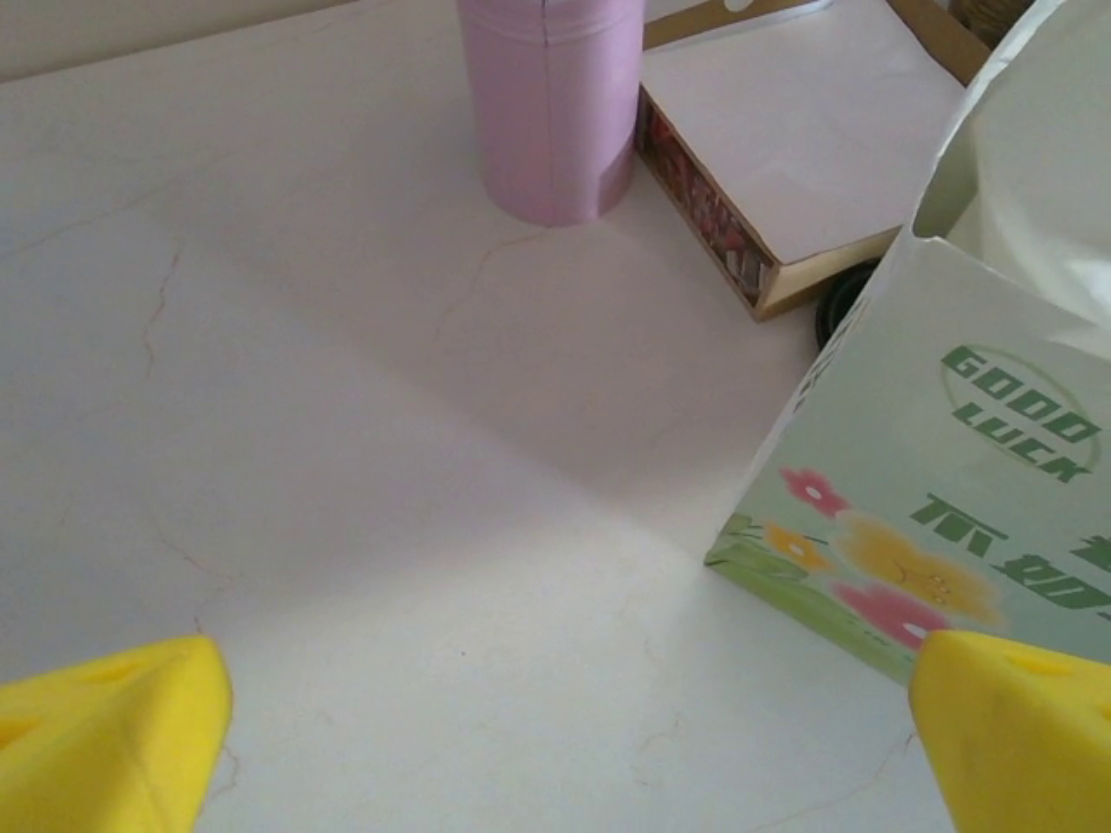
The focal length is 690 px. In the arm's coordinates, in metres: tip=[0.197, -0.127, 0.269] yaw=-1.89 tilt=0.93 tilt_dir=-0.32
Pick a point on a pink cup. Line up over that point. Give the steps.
Pink cup: pixel (552, 65)
Where the gripper would land: (568, 740)
Error right in the picture ≈ -0.004 m
Error up in the picture ≈ 0.307 m
Picture right, in the arm's axes = (cos(yaw), sin(yaw)) = (cos(-1.89), sin(-1.89)) = (-0.314, -0.949)
Picture up, in the arm's axes = (-sin(yaw), cos(yaw)) = (0.949, -0.314)
Move = error right * picture right + error up * picture up = -0.004 * (-0.314, -0.949) + 0.307 * (0.949, -0.314) = (0.293, -0.093) m
New position = tip + move = (0.197, -0.127) + (0.293, -0.093) = (0.490, -0.220) m
Distance to move = sqrt(0.293^2 + (-0.093)^2) = 0.307 m
Lined up before moving (within 0.02 m)? 0.307 >= 0.02, so no
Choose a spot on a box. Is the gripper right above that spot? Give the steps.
Box: pixel (769, 282)
Where the gripper would land: (568, 740)
Error right in the picture ≈ 0.117 m
Error up in the picture ≈ 0.232 m
Picture right, in the arm's axes = (cos(yaw), sin(yaw)) = (cos(-1.89), sin(-1.89)) = (-0.314, -0.949)
Picture up, in the arm's axes = (-sin(yaw), cos(yaw)) = (0.949, -0.314)
Move = error right * picture right + error up * picture up = 0.117 * (-0.314, -0.949) + 0.232 * (0.949, -0.314) = (0.183, -0.184) m
New position = tip + move = (0.197, -0.127) + (0.183, -0.184) = (0.380, -0.311) m
Distance to move = sqrt(0.183^2 + (-0.184)^2) = 0.260 m
Lined up (within 0.02 m)? 0.260 >= 0.02, so no
